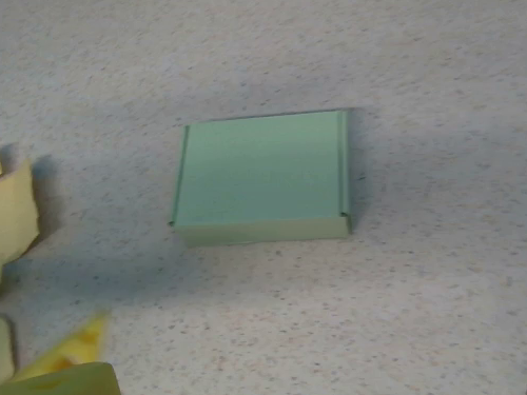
The small folded paper box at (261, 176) sideways from the fingers: how far? In inches, please. About 1.9 inches to the left, I think.
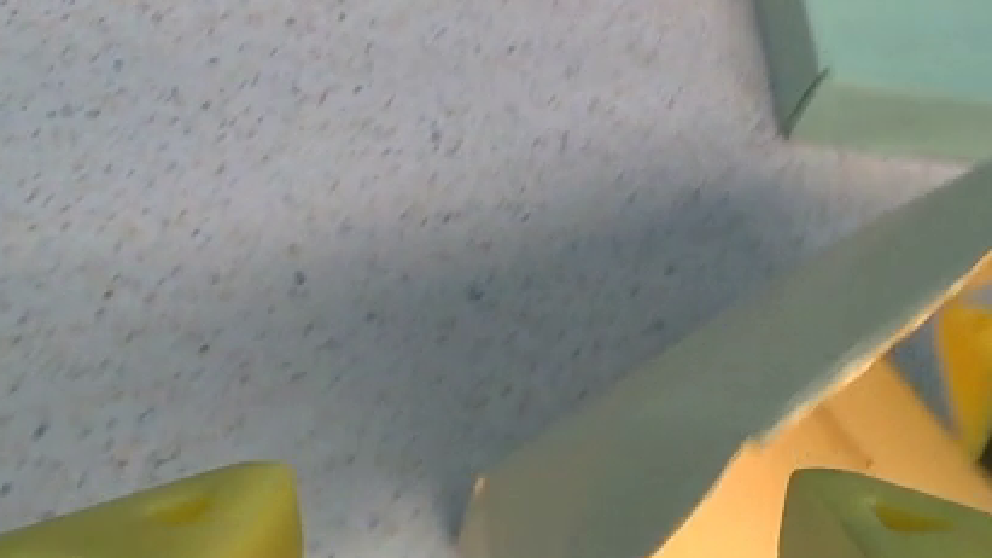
The paper box at (795, 339) sideways from the fingers: how far? In inches, please. About 2.1 inches to the right, I think.
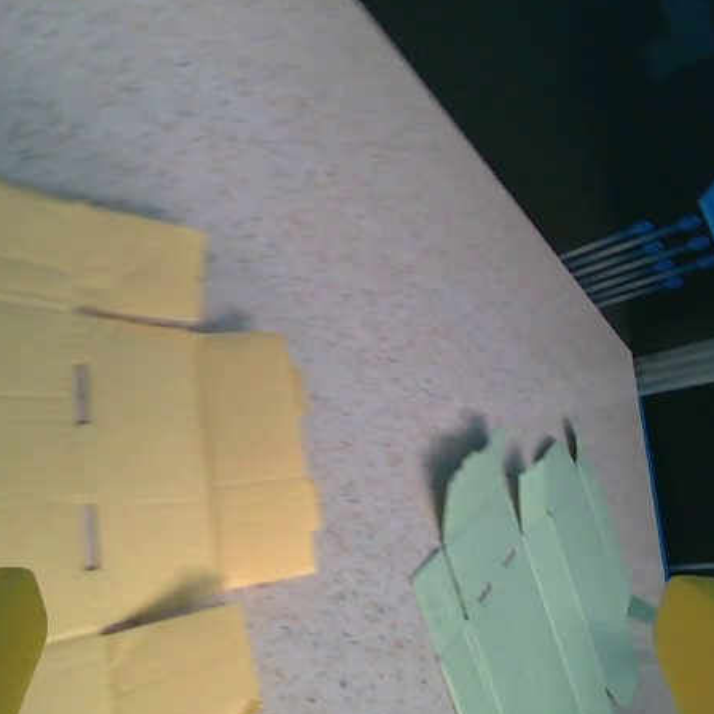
The green blank at (531, 593) sideways from the fingers: how far? In inches, please. About 4.9 inches to the right, I think.
